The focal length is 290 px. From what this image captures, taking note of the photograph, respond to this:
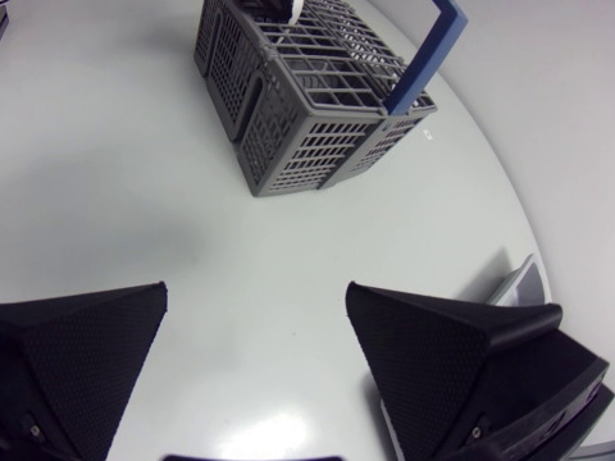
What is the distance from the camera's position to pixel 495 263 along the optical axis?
1.294 ft

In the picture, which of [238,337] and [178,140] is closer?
[238,337]

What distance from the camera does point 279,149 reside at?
189 millimetres

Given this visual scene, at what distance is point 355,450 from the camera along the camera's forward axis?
207 millimetres

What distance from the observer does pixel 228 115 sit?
24.5cm

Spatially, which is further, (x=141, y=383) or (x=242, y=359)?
(x=242, y=359)

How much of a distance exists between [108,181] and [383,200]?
280mm

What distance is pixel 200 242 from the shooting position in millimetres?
218

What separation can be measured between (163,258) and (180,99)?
6.64 inches

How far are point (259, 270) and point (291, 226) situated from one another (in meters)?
0.052

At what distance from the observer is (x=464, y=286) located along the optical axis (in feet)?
1.109

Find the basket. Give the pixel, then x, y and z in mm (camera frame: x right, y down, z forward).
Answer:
(297, 128), at (-5, -60, 164)

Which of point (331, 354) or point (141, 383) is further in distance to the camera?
point (331, 354)

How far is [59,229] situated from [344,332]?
25.3 cm

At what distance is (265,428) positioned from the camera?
18.7 centimetres

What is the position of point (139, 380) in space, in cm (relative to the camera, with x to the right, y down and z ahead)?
(-11.3, 11.0, 16.0)

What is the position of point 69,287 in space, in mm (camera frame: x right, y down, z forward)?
(-171, 46, 159)

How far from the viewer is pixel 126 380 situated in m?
0.068

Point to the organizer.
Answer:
(518, 284)
